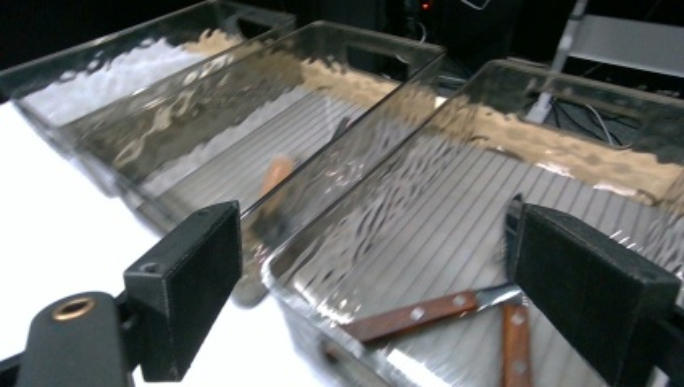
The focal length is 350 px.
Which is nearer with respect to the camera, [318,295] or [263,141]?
[318,295]

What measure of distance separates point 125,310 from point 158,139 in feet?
0.858

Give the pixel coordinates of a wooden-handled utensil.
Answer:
(275, 176)

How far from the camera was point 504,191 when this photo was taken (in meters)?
0.285

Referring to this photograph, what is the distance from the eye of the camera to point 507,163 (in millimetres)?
307

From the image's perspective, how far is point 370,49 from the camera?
14.00 inches

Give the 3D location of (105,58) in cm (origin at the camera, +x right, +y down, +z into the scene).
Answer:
(-26.6, -15.2, 39.2)

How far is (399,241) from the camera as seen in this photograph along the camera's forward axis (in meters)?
0.256

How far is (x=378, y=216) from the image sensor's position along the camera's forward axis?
23.7cm

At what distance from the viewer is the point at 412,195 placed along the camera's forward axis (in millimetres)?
275

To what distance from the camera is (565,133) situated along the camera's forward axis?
0.949ft

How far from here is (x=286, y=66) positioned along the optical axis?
1.211 ft

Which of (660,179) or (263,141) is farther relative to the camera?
(263,141)

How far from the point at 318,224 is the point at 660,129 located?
0.252 meters

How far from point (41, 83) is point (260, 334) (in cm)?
35.5

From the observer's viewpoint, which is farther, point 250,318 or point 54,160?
point 54,160

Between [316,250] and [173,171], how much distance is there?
19.3 centimetres

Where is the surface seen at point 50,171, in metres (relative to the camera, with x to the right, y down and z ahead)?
(-0.289, -0.022, 0.345)
